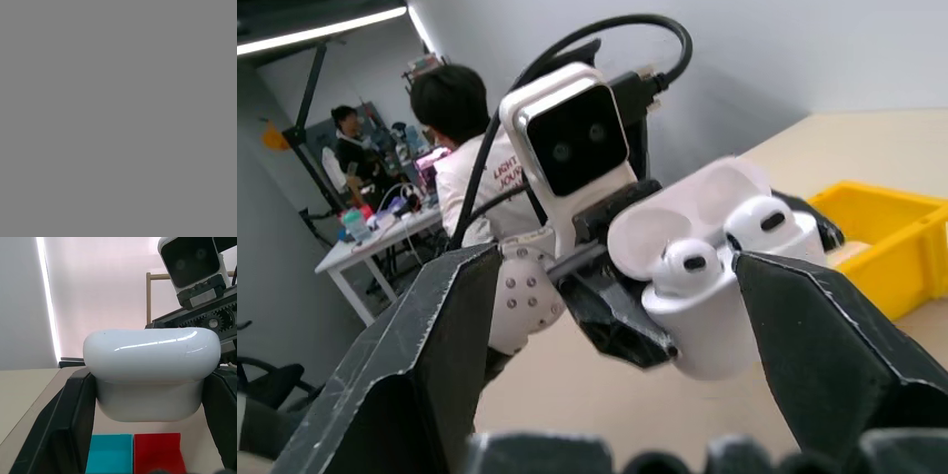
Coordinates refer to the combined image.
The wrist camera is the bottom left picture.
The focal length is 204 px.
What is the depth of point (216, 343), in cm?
7.7
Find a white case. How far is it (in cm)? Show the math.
Location: (151, 371)
Opposite edges: (95, 376), (210, 373)
Size in the image = √((210 − 95)² + (376 − 373)²) = 115 px
Actual size ≈ 4.5 cm
Depth = focal length × actual size ÷ size in the image = 204 × 4.5 ÷ 115 = 8.0 cm
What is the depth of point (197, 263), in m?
0.15
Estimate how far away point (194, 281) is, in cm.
16.0
